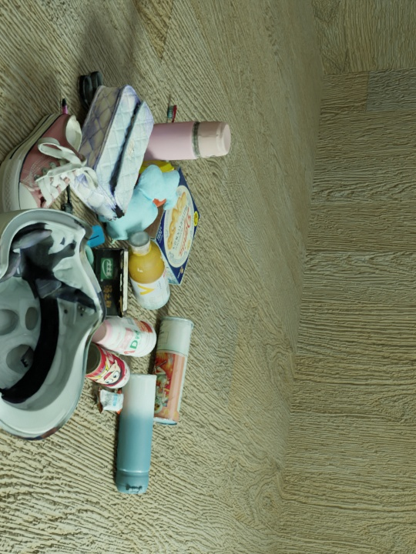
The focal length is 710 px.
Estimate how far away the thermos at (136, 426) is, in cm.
129.7
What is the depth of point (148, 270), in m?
1.254
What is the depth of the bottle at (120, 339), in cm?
121.2
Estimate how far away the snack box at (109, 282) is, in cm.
116.6
